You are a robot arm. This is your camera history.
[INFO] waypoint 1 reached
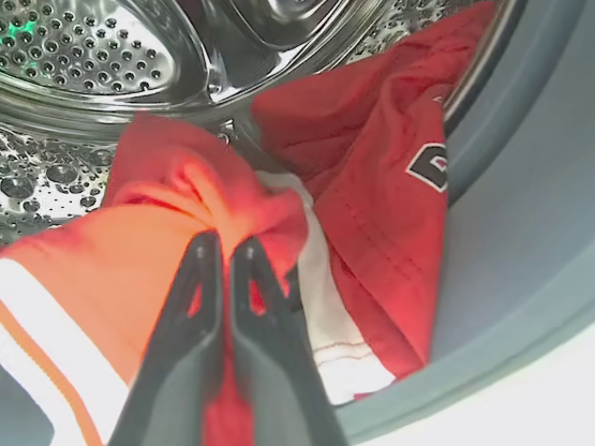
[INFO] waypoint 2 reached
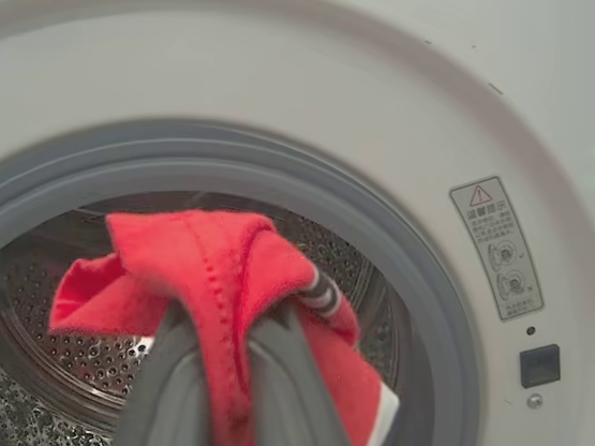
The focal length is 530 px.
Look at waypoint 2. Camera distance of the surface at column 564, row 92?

~244 millimeters

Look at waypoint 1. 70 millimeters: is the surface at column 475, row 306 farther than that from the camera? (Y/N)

Y

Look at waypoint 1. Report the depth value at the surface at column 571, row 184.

~133 millimeters

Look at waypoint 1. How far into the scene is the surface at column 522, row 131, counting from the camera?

~151 millimeters

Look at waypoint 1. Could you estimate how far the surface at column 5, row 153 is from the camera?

~394 millimeters

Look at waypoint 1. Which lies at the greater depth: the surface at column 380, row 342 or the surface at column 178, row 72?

the surface at column 178, row 72

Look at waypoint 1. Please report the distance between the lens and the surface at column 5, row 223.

~354 millimeters

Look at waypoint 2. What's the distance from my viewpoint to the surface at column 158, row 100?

~217 millimeters

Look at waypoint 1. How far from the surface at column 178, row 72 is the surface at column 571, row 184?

~377 millimeters

